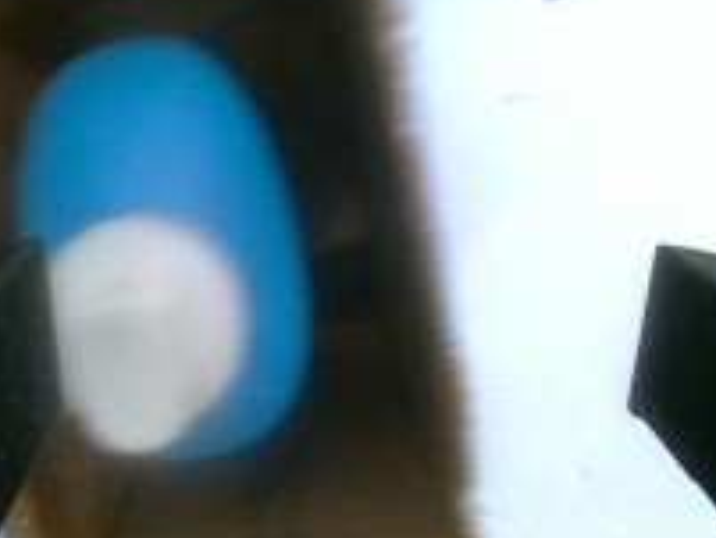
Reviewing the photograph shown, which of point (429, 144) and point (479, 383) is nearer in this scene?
point (429, 144)

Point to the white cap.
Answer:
(144, 333)

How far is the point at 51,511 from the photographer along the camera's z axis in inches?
6.74

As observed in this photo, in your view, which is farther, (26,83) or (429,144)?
(429,144)

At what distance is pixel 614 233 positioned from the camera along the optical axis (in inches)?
12.55

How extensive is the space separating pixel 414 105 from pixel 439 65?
0.057 ft

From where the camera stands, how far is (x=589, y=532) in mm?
346

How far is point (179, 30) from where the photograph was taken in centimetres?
28.6

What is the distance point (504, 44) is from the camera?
29.9cm

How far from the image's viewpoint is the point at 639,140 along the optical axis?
0.312m

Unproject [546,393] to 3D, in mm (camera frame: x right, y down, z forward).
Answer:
(77, 51, 331)

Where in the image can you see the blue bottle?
(165,251)

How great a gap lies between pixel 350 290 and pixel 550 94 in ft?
0.353

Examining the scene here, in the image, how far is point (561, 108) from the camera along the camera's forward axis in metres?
0.306

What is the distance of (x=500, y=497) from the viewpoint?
1.114 ft

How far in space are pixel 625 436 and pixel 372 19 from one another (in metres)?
0.253

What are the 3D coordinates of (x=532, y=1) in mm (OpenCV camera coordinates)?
(64, -100, 297)

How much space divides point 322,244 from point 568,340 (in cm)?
10.8
